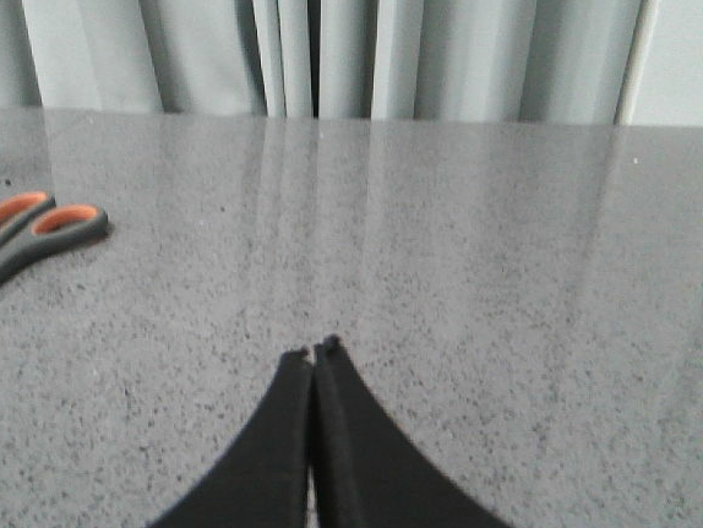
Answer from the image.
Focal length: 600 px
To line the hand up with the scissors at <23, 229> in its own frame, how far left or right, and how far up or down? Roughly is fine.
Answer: Left 17 centimeters / down 6 centimeters.
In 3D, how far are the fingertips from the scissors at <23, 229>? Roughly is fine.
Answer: 30 centimeters.
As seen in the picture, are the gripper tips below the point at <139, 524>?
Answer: No.
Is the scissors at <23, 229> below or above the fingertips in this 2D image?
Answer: Above.
